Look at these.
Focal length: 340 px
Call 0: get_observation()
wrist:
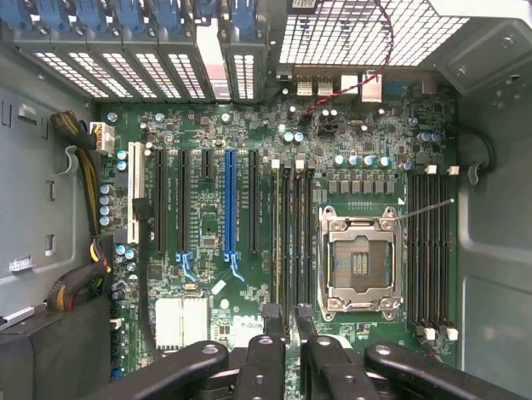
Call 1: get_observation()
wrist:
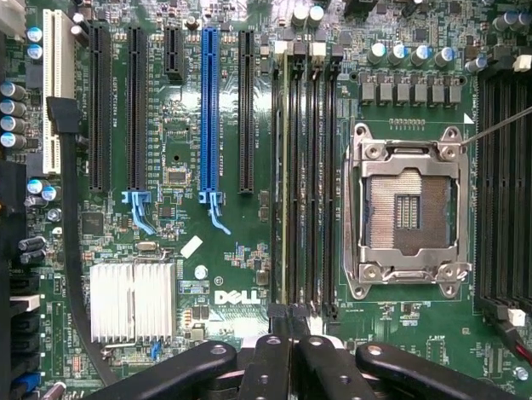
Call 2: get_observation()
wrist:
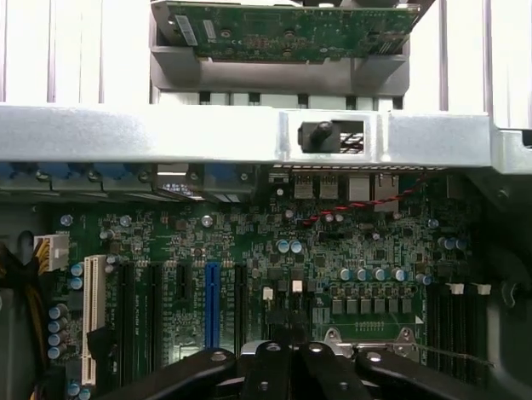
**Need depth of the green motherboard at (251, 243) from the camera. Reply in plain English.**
It's 0.246 m away.

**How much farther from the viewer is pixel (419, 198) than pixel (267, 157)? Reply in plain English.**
By about 0.156 m.

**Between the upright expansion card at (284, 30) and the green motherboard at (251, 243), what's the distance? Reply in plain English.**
Just about 0.144 m.

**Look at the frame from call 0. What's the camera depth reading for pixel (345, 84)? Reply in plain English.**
Around 0.277 m.

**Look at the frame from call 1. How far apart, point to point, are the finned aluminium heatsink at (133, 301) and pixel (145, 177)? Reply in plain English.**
Straight line: 0.068 m.

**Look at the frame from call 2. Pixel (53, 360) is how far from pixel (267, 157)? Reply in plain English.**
approx 0.239 m

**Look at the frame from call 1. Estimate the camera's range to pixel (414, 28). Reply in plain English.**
The camera is 0.199 m from pixel (414, 28).

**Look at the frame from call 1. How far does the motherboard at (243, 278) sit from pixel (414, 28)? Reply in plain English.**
Looks like 0.179 m.

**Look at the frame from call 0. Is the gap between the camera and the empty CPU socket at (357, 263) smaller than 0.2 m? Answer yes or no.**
No.

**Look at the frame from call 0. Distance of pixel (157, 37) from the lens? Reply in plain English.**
About 0.190 m.

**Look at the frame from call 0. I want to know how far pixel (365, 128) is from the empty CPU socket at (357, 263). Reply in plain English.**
Around 0.120 m.

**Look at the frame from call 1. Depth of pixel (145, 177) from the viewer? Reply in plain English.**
Roughly 0.190 m.

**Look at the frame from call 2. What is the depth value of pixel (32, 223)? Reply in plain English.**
Somewhere near 0.227 m.

